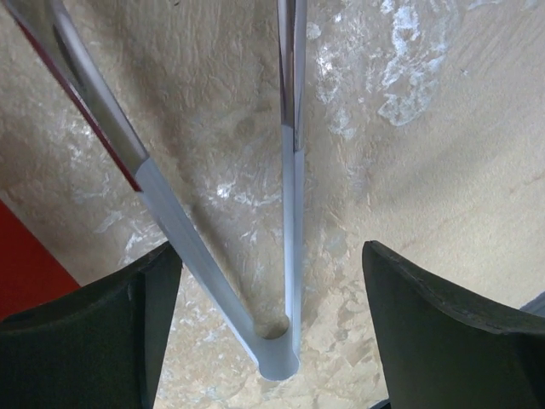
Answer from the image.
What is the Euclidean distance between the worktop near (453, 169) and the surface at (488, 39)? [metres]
0.052 m or so.

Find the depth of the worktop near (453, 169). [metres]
Close to 0.159 m.

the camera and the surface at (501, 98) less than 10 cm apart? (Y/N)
N

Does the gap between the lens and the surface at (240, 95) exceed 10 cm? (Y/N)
Y

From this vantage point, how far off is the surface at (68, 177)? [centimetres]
13.3 cm or so.

